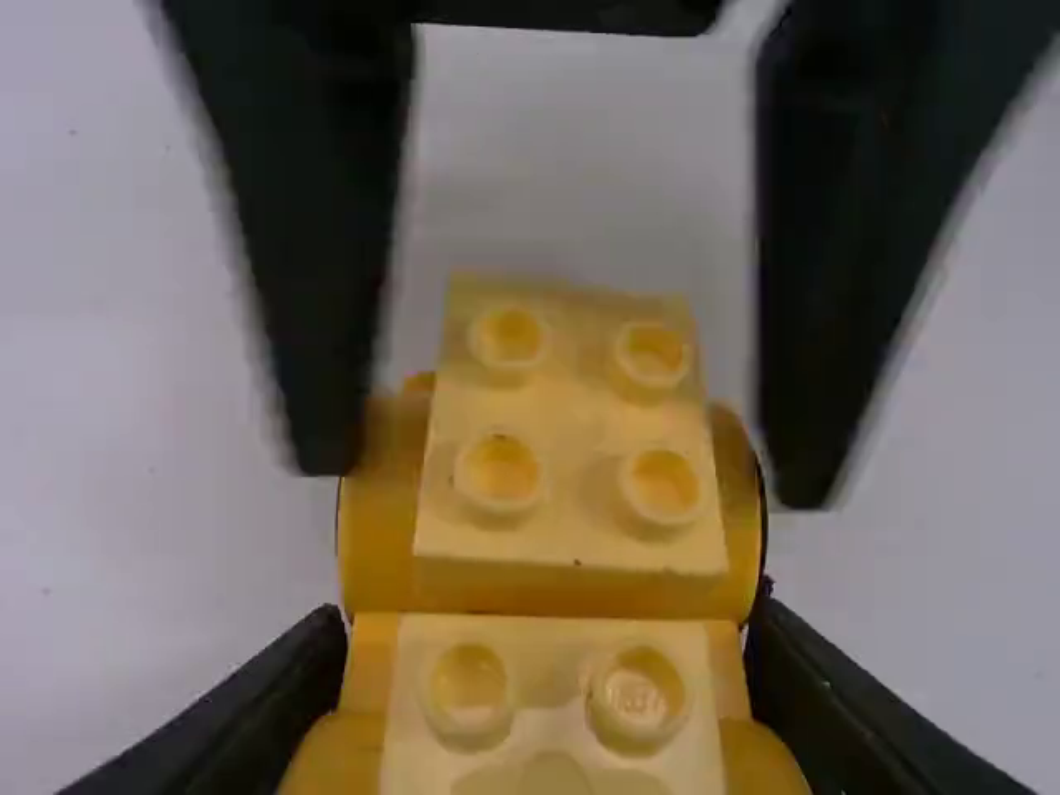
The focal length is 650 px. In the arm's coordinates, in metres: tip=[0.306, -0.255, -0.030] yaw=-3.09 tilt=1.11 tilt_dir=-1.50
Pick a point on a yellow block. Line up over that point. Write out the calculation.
Yellow block: at (568, 464)
Spot straight below the gripper: (547, 638)
Offset right in the image ≈ 0.003 m
Offset up in the image ≈ 0.006 m
Image right, in the arm's axes = (cos(yaw), sin(yaw)) = (cos(-3.09), sin(-3.09)) = (-0.999, -0.052)
Image up, in the arm's axes = (-sin(yaw), cos(yaw)) = (0.052, -0.999)
Move = offset right × image right + offset up × image up = 0.003 × (-0.999, -0.052) + 0.006 × (0.052, -0.999) = (-0.003, -0.006) m
Goal = tip + move = (0.306, -0.255) + (-0.003, -0.006) = (0.303, -0.261) m
Length of the move = √((-0.003)² + (-0.006)²) = 0.007 m
Lined up before the move (within 0.02 m)? 0.007 < 0.02, so yes
